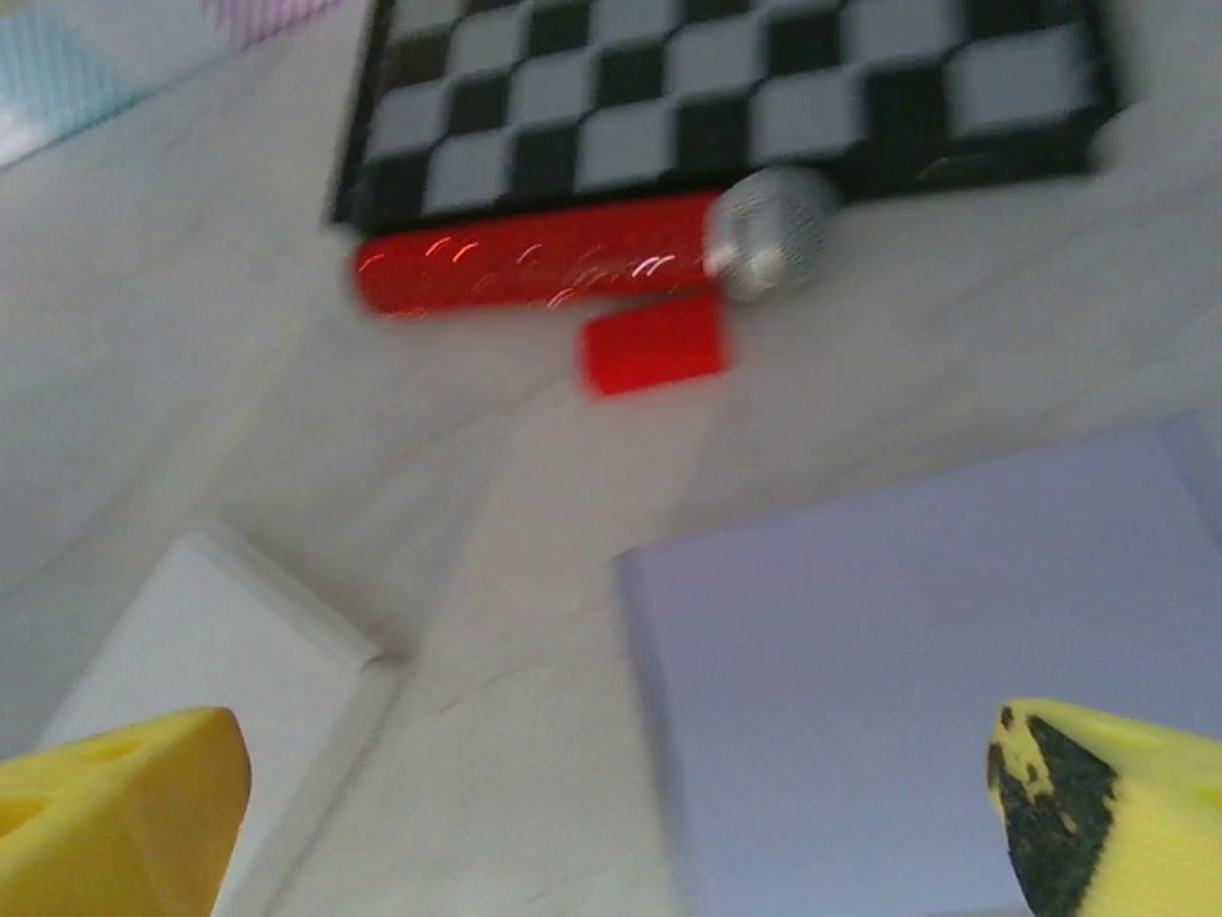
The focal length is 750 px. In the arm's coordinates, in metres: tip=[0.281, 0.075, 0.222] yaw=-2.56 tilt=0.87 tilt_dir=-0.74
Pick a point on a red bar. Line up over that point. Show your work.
Red bar: at (535, 268)
Where the gripper would land: (765, 750)
Offset right in the image ≈ -0.085 m
Offset up in the image ≈ 0.208 m
Image right, in the arm's axes = (cos(yaw), sin(yaw)) = (cos(-2.56), sin(-2.56)) = (-0.836, -0.549)
Image up, in the arm's axes = (-sin(yaw), cos(yaw)) = (0.549, -0.836)
Move = offset right * image right + offset up * image up = -0.085 * (-0.836, -0.549) + 0.208 * (0.549, -0.836) = (0.185, -0.127) m
New position = tip + move = (0.281, 0.075) + (0.185, -0.127) = (0.466, -0.052) m
Length of the move = sqrt(0.185^2 + (-0.127)^2) = 0.224 m
Already lined up (within 0.02 m)? 0.224 >= 0.02, so no
